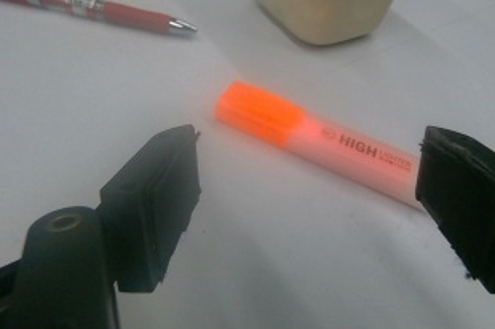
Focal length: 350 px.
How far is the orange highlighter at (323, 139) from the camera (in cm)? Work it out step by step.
Real size ≈ 2.0 cm
Edges: (314, 162), (331, 124)
Size in the image = sqrt((331 - 314)^2 + (162 - 124)^2) = 42 px
Distance = focal length * real size / size in the image = 350 * 2.0 / 42 = 16.7 cm
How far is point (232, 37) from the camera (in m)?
0.23
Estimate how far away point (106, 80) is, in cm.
18.1
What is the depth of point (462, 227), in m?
0.08
